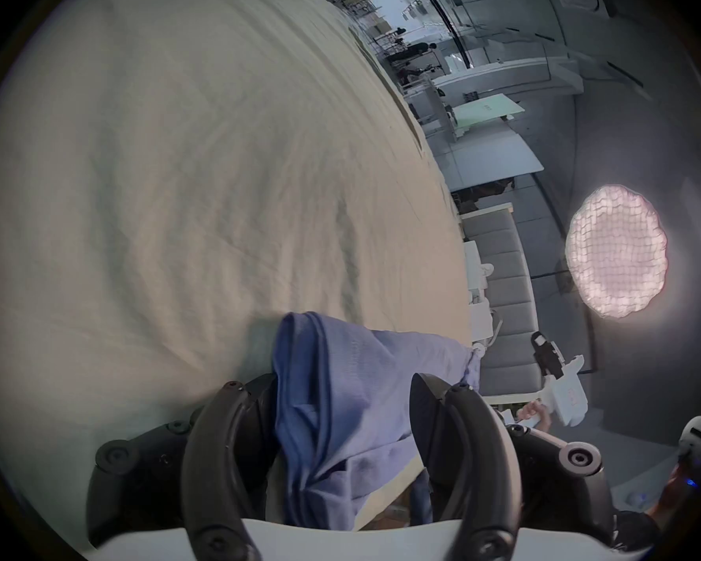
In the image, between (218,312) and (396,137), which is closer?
(218,312)

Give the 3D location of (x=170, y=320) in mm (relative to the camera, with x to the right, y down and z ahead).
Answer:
(-72, 16, 70)

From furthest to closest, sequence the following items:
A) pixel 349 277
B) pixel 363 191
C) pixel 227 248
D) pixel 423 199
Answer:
pixel 423 199 > pixel 363 191 > pixel 349 277 > pixel 227 248

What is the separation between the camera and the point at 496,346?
37.97 inches

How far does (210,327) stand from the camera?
0.084m

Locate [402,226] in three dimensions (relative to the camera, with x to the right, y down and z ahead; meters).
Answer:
(0.077, -0.079, 0.316)

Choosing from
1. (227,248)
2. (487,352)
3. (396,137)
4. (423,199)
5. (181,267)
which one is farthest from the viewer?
(487,352)

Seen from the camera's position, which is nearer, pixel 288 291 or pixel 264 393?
pixel 264 393

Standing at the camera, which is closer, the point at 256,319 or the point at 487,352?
the point at 256,319

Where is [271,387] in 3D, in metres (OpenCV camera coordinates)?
(-0.038, 0.051, 0.095)

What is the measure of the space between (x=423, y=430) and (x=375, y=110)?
47.1 centimetres

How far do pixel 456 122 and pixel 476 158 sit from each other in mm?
857

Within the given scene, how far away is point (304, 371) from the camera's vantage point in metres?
0.108

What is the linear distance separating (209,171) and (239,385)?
104mm

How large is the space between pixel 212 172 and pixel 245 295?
67 mm

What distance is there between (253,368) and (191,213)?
0.079 metres

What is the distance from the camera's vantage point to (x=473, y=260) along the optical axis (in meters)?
1.001

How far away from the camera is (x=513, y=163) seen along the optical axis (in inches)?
90.24

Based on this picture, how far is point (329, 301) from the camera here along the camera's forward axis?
154 mm

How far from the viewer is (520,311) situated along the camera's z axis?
0.949m

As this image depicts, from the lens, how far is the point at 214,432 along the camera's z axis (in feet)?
0.171

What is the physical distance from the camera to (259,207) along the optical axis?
11.6 cm

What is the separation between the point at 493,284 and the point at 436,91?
8.584 feet
